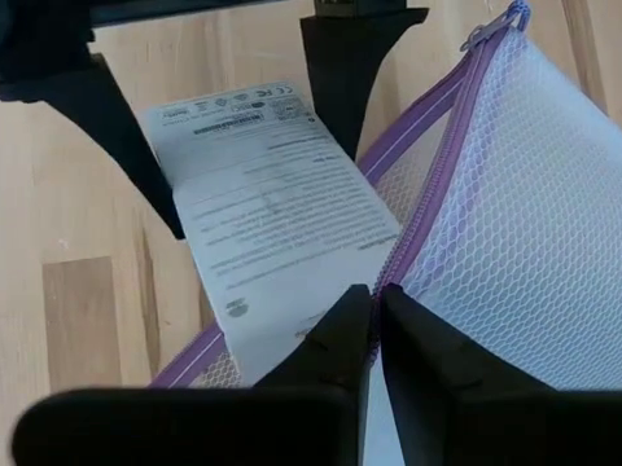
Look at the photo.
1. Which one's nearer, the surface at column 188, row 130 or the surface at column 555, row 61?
surface at column 188, row 130
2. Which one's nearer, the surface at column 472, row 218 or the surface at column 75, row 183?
surface at column 472, row 218
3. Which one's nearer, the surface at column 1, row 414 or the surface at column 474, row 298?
surface at column 474, row 298
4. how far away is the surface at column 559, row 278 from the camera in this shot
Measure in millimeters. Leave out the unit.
137
